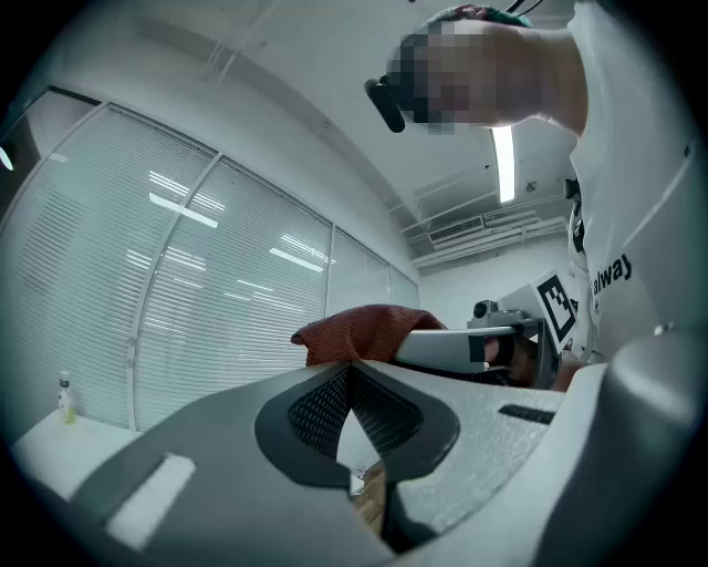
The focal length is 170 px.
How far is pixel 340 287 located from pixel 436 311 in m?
1.881

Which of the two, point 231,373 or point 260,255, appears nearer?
point 231,373

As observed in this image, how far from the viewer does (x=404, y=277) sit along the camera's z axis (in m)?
2.345

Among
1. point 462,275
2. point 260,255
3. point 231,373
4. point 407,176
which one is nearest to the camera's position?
point 231,373

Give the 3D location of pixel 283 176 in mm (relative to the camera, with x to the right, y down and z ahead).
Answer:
(-523, -781, 1065)

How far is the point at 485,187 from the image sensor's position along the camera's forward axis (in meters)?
1.767

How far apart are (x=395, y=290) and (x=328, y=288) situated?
109.2 centimetres

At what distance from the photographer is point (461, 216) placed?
91.88 inches

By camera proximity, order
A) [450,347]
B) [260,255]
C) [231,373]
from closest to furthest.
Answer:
[450,347] < [231,373] < [260,255]

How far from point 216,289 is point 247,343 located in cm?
31.9

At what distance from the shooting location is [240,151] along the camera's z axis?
2.650 feet

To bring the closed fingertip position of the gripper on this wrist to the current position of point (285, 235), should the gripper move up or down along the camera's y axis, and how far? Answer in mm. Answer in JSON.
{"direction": "up", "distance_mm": 366}

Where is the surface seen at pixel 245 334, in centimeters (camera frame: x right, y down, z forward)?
(-56.8, 27.7, 75.7)

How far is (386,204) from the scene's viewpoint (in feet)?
7.673

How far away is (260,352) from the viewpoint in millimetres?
798

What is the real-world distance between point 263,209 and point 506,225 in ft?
9.722

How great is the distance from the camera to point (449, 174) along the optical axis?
1.723 m

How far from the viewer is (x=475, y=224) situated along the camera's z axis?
199.1 cm

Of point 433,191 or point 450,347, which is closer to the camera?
point 450,347

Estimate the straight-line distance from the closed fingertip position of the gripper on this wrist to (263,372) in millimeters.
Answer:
951

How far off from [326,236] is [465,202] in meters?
2.148

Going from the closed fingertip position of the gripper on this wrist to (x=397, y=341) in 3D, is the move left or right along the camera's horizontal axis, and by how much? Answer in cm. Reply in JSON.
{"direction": "right", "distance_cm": 2.5}

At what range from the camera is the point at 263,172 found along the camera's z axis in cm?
94.2

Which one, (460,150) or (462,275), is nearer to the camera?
(460,150)

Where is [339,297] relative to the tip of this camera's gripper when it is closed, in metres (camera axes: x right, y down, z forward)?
(-0.129, 0.069, 1.195)

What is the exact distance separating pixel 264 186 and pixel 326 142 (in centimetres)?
111.5

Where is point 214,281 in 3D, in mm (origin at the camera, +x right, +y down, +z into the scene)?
(-695, 0, 685)
